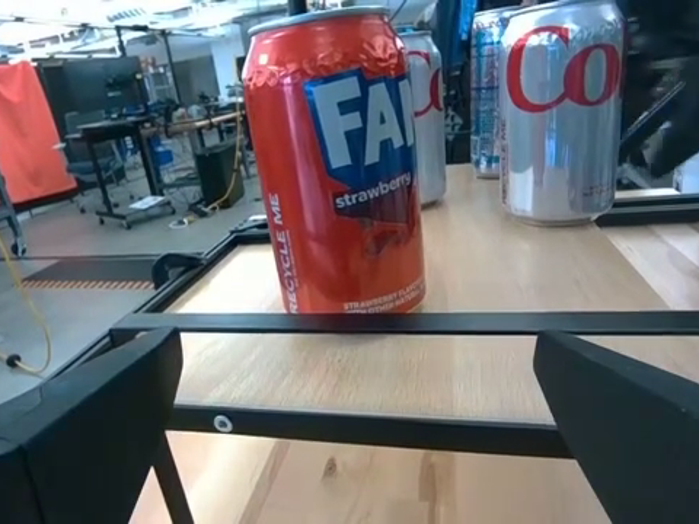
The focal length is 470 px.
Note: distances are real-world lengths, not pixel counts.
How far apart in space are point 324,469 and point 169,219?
460.4cm

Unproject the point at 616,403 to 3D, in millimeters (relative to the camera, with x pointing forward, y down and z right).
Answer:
(85, 25, 47)

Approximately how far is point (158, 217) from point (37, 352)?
2.39 m

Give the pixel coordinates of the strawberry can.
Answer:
[337, 165]

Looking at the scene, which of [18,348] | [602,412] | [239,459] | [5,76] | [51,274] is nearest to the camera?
[602,412]

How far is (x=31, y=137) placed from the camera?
4.92 m

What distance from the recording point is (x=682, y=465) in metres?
0.07

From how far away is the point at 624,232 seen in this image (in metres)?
0.70

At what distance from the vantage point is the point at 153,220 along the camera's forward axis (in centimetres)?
455.1

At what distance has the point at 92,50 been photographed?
16.242 ft

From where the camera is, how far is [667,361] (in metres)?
0.15

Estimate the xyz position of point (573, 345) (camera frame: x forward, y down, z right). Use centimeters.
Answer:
(9.8, 1.7, 4.5)

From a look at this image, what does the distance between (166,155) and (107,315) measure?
300.7 cm

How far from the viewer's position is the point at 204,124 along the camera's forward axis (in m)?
4.92

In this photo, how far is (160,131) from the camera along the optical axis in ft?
15.27

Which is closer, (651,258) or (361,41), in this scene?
(361,41)

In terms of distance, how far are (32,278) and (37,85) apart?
2.68m

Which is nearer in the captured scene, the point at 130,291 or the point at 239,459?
the point at 239,459
